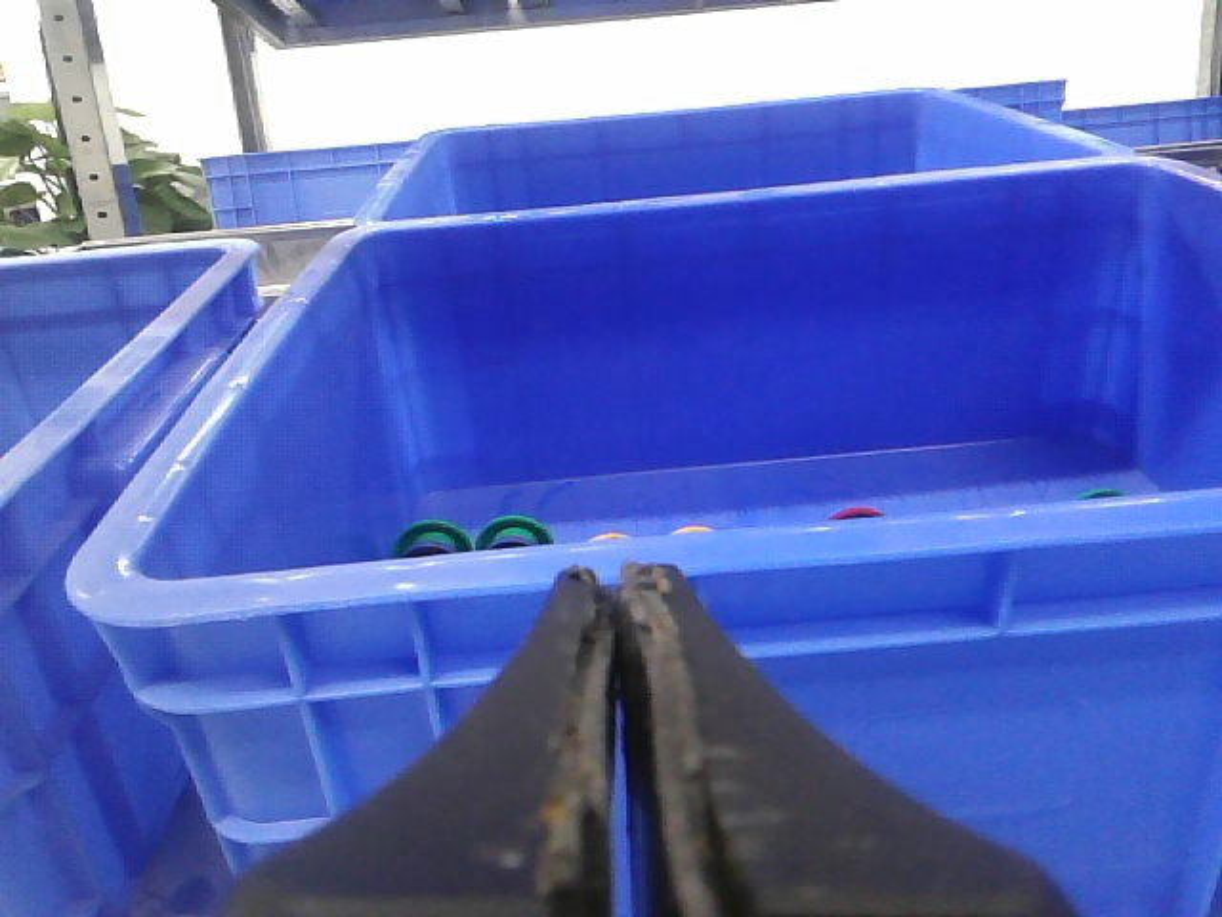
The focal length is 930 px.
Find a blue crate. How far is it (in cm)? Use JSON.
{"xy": [562, 163], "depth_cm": 79.2}
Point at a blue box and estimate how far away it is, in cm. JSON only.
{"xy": [957, 352], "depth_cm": 52.3}
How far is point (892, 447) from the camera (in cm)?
54.7
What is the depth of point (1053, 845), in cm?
25.5
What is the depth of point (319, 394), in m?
0.383
